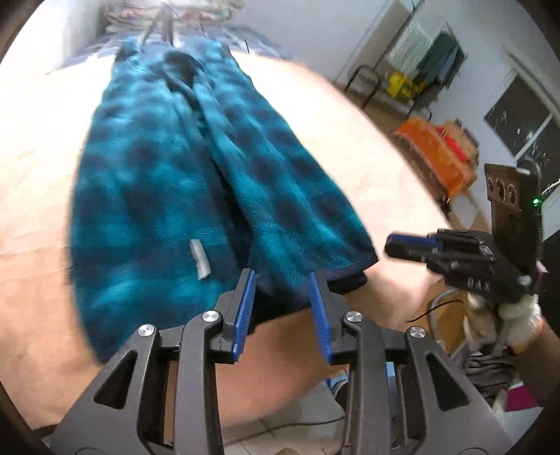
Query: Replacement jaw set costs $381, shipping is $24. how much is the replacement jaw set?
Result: The replacement jaw set costs $381.
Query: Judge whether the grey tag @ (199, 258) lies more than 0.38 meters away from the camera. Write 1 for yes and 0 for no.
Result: 0
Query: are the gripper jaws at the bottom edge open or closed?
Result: open, spread apart
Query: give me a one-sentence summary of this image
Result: A dark blue-green checked garment lies on a light brown surface, with black blue-tipped gripper jaws in the foreground and a hand holding a similar device on the right.
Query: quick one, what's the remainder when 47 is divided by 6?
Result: The remainder is 5.
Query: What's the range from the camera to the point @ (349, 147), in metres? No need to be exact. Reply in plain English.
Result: It's roughly 0.43 meters from the lens.
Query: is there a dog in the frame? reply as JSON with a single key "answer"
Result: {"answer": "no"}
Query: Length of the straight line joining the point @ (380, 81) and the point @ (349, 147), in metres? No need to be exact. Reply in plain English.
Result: It's about 1.78 meters.
